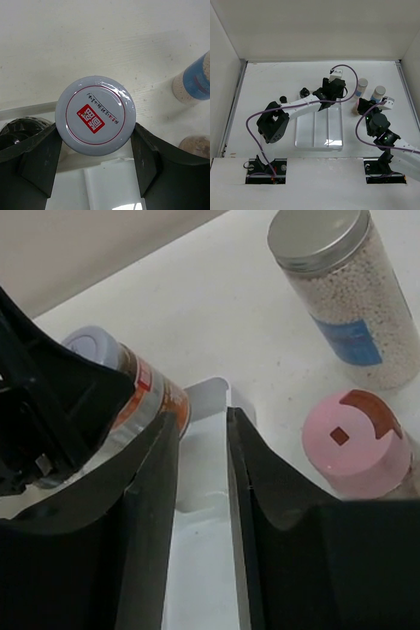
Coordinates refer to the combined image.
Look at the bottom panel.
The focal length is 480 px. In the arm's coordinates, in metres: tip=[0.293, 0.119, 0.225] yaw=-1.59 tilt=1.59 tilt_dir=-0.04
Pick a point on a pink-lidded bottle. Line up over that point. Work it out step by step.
Pink-lidded bottle: at (352, 440)
Where the gripper would land: (394, 583)
Offset right in the picture ≈ 0.021 m, after correcting for the viewing angle (in raw pixels, the point is left of the landing spot)
Offset up in the picture ≈ 0.036 m
Picture right, in the arm's axes = (cos(yaw), sin(yaw)) = (cos(-1.59), sin(-1.59)) = (-0.019, -1.000)
Picture up, in the arm's axes = (-sin(yaw), cos(yaw)) = (1.000, -0.019)
Move = offset right × picture right + offset up × picture up = 0.021 × (-0.019, -1.000) + 0.036 × (1.000, -0.019) = (0.036, -0.022) m
New position = tip + move = (0.293, 0.119) + (0.036, -0.022) = (0.329, 0.097) m
Distance to move = √(0.036² + (-0.022)²) = 0.042 m
Lined up before the move (within 0.02 m)? 0.042 ≥ 0.02, so no
